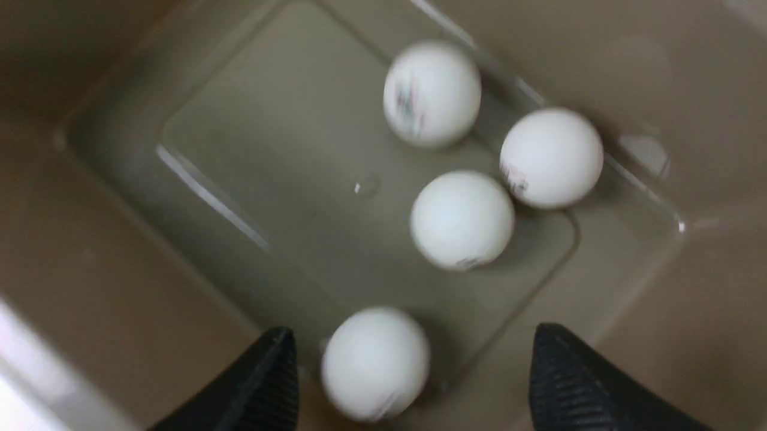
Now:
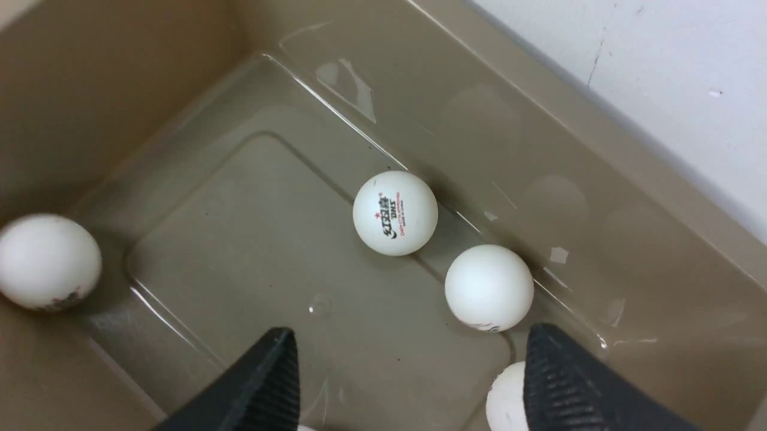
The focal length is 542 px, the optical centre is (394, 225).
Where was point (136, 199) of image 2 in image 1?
[168, 69]
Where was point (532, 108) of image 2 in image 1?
out of view
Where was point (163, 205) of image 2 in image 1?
[197, 75]
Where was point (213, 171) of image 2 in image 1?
[247, 38]
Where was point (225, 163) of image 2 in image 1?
[259, 29]
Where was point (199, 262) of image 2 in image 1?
[237, 136]
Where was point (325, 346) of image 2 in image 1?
[370, 224]
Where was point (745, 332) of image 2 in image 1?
out of view
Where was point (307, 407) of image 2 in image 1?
[352, 286]
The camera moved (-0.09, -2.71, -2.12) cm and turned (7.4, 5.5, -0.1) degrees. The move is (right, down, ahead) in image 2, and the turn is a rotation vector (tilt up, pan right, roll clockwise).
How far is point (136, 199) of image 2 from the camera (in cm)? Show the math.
Same point in image 1: (168, 69)
Lens distortion: small
Without the rotation = (168, 69) rotated by (-7.4, -5.5, 0.1) degrees = (112, 137)
Shift in y = 137 - 199 = -62 px
Pixels from centre = 137 - 225 = -88 px
Depth = (focal length * move down - pixels from centre * move ahead) / shift = (542 * (-2.71) - (-88) * (-2.12)) / (-62) = (-1468.82 - 186.56) / (-62) = -1655.38 / (-62) = 26.7 cm
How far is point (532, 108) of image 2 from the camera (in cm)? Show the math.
Same point in image 1: out of view, so can't triangulate
Depth by eye ~ 19.8 cm
